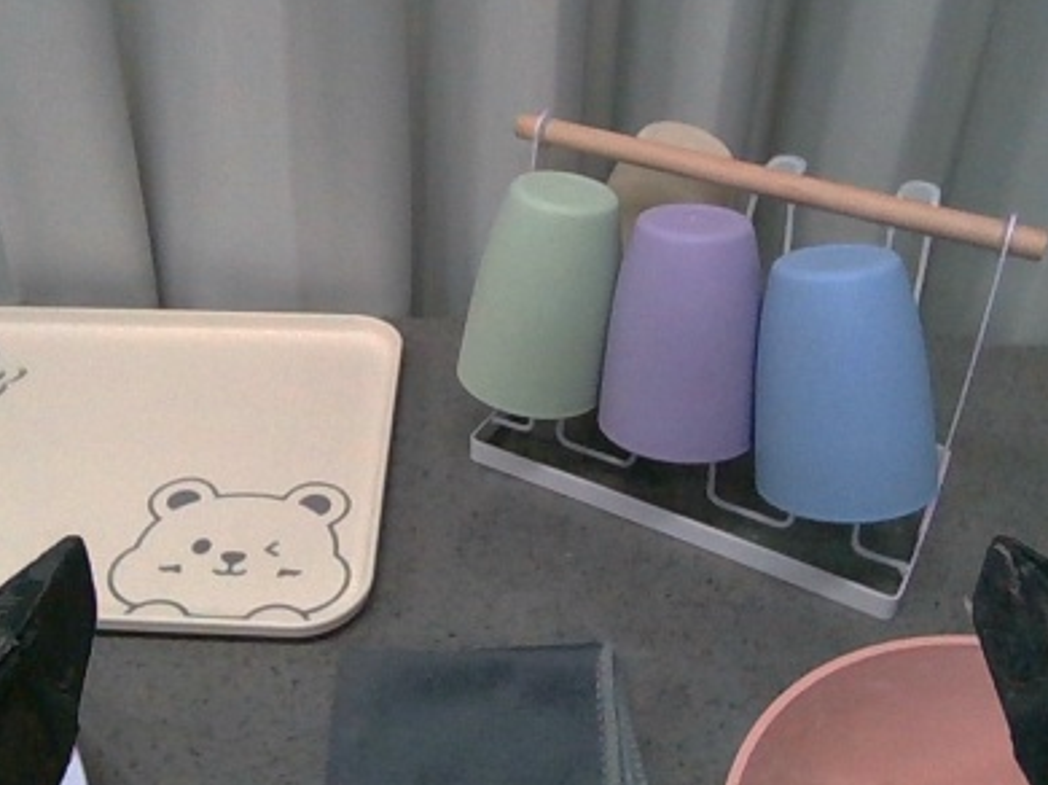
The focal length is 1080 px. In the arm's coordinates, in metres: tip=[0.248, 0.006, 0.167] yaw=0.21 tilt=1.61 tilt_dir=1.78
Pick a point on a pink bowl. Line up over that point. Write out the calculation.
Pink bowl: at (898, 716)
Going straight down, the gripper lands: below the picture
Error right in the picture ≈ 0.149 m
Error up in the picture ≈ 0.183 m
Picture right, in the arm's axes = (cos(yaw), sin(yaw)) = (cos(0.21), sin(0.21)) = (0.978, 0.208)
Picture up, in the arm's axes = (-sin(yaw), cos(yaw)) = (-0.208, 0.978)
Move = error right * picture right + error up * picture up = 0.149 * (0.978, 0.208) + 0.183 * (-0.208, 0.978) = (0.108, 0.210) m
New position = tip + move = (0.248, 0.006) + (0.108, 0.210) = (0.356, 0.216) m
Length of the move = sqrt(0.108^2 + 0.210^2) = 0.236 m
Lined up before the move (within 0.02 m)? 0.236 >= 0.02, so no
